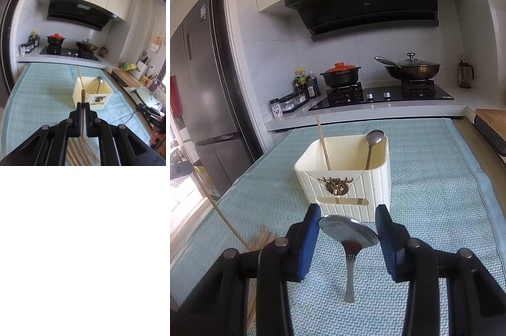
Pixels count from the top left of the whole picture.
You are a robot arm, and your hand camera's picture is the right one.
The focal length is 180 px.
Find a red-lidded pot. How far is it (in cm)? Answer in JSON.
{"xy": [340, 74], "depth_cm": 91.1}
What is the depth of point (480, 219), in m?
0.26
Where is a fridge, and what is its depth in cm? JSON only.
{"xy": [205, 90], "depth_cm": 83.1}
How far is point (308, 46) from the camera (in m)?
1.13
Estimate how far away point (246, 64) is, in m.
0.73
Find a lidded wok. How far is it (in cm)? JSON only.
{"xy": [411, 70], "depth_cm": 75.3}
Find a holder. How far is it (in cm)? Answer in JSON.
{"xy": [344, 183], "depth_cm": 27.7}
